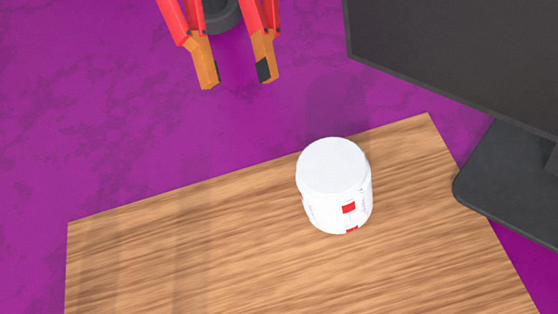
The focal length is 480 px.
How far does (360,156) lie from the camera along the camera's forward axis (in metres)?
0.55

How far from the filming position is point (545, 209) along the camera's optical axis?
561 millimetres

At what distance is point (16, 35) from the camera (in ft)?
3.26

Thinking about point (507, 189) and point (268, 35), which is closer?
point (268, 35)

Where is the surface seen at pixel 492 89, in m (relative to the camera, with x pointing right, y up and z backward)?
(0.237, 0.075, -0.529)

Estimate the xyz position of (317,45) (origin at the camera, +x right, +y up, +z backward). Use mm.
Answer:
(65, 188, -804)

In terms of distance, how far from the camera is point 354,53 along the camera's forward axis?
64.4 cm

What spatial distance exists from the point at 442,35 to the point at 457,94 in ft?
0.28

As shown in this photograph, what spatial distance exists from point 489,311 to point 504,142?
8.72 inches

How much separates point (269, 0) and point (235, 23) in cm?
38.9

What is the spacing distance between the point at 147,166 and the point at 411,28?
16.97 inches

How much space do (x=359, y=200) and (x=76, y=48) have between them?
0.67 meters

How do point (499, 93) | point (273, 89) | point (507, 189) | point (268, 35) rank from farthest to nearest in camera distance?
point (273, 89) → point (507, 189) → point (499, 93) → point (268, 35)

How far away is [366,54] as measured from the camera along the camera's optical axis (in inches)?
24.70

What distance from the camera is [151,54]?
87.6 cm

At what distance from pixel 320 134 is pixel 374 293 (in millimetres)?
246

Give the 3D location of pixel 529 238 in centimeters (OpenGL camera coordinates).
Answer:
(29.0, -9.5, -55.2)

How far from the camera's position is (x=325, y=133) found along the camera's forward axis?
0.70 metres

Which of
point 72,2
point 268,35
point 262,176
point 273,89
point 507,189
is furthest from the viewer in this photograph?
point 72,2

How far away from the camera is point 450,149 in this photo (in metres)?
0.64

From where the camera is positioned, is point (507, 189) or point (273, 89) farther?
point (273, 89)

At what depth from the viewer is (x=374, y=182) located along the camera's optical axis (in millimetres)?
636
